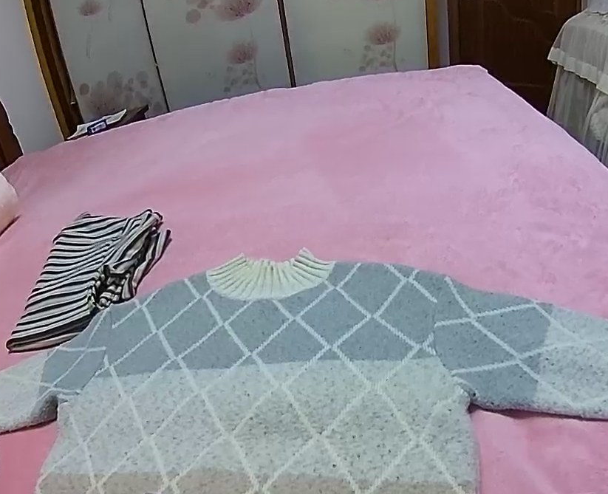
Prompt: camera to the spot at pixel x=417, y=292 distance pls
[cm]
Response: Approximately 50.2 cm

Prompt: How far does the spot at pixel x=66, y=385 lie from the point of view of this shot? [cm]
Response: Approximately 49.4 cm

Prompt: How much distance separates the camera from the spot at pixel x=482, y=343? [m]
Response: Approximately 0.420 m

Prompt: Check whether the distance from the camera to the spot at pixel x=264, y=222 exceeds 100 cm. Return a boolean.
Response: False

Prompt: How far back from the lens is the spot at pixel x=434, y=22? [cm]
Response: Approximately 202.7 cm

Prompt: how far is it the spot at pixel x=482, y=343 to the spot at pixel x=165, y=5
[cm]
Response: Approximately 234.1 cm

